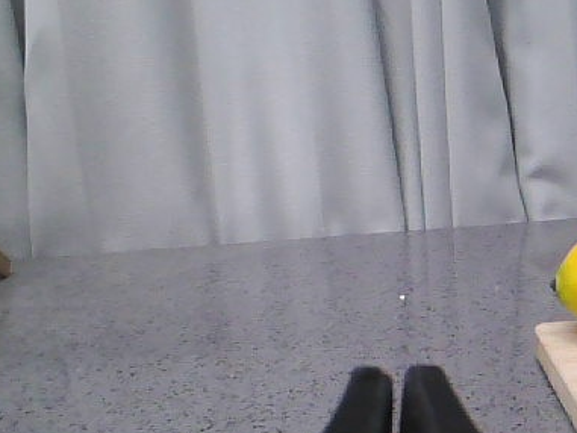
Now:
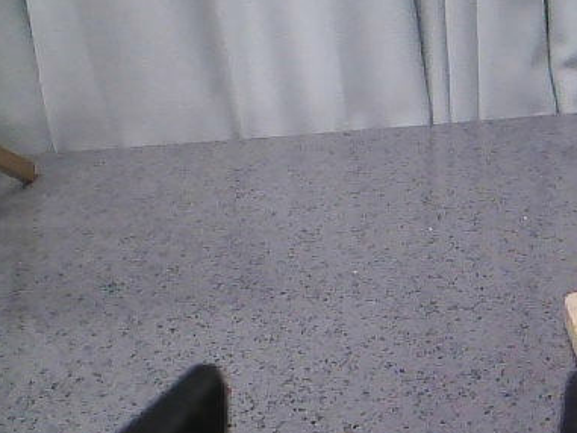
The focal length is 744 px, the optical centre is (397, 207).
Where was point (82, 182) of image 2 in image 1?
[56, 276]
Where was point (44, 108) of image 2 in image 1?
[29, 212]
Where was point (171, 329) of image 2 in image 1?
[132, 373]
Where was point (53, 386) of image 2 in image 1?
[0, 418]
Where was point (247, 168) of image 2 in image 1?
[223, 263]
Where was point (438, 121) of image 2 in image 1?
[413, 228]
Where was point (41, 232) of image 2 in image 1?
[8, 311]
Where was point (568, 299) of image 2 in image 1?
[538, 327]
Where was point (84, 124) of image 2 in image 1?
[65, 229]
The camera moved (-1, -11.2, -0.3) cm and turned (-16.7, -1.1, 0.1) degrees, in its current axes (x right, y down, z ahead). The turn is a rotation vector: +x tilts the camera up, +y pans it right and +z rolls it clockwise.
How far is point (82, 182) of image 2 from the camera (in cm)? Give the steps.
Match in image 1: (56, 276)
Lens distortion: small
Without the rotation = (56, 276) rotated by (16.7, 1.1, -0.1) degrees = (68, 58)
Parallax in y = 58 − 182 = -124 px
Pixels from centre = 58 − 207 = -149 px
Depth = (focal length × move down − pixels from centre × move ahead) / parallax = (744 × (-11.2) − (-149) × (-0.3)) / (-124) = (-8332.8 − 44.7) / (-124) = -8377.5 / (-124) = 67.6 cm
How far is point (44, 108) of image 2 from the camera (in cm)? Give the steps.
Match in image 1: (29, 212)
Lens distortion: small
Without the rotation = (29, 212) rotated by (16.7, 1.1, -0.1) degrees = (32, -9)
Parallax in y = -9 − 108 = -117 px
Pixels from centre = -9 − 207 = -216 px
Depth = (focal length × move down − pixels from centre × move ahead) / parallax = (744 × (-11.2) − (-216) × (-0.3)) / (-117) = (-8332.8 − 64.8) / (-117) = -8397.6 / (-117) = 71.8 cm
